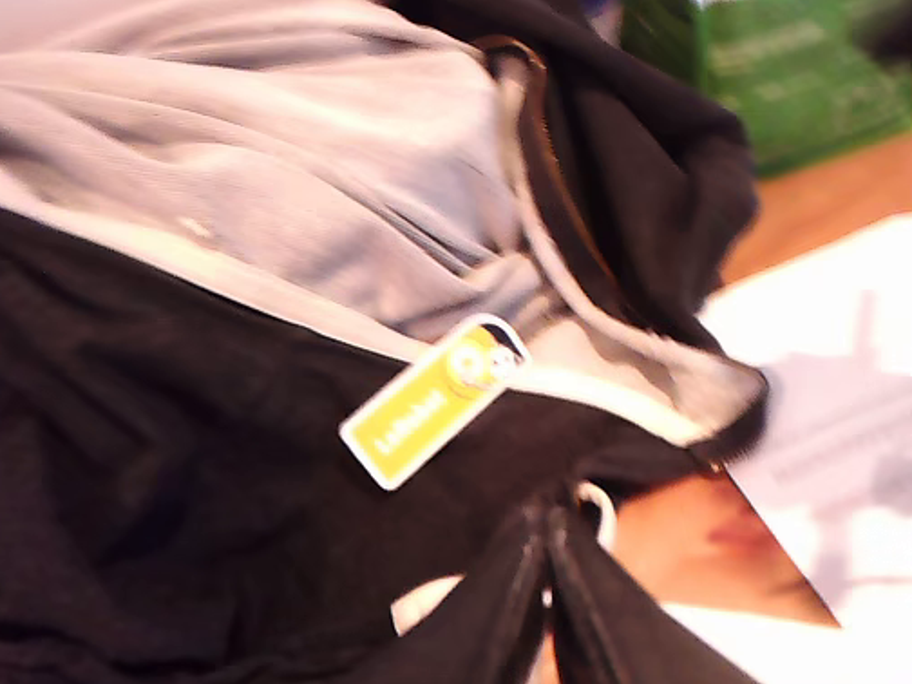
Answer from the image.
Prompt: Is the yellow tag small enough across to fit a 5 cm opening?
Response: Yep.

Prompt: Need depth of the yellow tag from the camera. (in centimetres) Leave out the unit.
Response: 37.5

